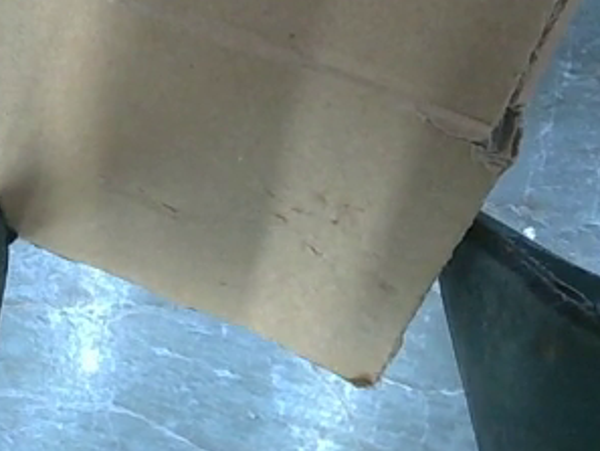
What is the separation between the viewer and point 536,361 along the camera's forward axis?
0.358 ft

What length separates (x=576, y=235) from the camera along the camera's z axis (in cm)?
20.6

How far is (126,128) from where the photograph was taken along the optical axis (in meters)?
0.127

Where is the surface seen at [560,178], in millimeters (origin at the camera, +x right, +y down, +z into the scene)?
(63, -12, 197)

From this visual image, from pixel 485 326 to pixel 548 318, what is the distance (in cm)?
2.6

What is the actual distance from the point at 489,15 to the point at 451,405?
6.68 inches

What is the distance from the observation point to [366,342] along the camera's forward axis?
0.144m

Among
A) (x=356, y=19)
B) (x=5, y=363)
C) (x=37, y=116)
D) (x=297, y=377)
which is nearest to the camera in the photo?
(x=356, y=19)

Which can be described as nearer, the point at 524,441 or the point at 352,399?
the point at 524,441

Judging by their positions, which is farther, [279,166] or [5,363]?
[5,363]

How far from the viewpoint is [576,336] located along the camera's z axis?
0.096m

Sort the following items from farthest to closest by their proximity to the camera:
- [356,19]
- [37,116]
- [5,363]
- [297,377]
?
[5,363]
[297,377]
[37,116]
[356,19]

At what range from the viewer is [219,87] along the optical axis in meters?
0.119

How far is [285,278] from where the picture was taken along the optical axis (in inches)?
5.44

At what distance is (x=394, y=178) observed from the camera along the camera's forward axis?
0.122 meters

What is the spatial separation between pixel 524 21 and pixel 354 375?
0.074 meters

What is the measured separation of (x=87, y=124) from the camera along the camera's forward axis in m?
0.128

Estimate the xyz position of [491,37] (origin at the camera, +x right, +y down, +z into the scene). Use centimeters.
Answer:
(2.5, -2.5, 10.5)

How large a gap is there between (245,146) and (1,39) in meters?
0.043

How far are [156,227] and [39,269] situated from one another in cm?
13.3

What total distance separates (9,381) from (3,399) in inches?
0.49

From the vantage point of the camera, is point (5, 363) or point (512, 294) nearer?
point (512, 294)

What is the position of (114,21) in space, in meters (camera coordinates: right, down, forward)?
(-0.028, -0.031, 0.116)
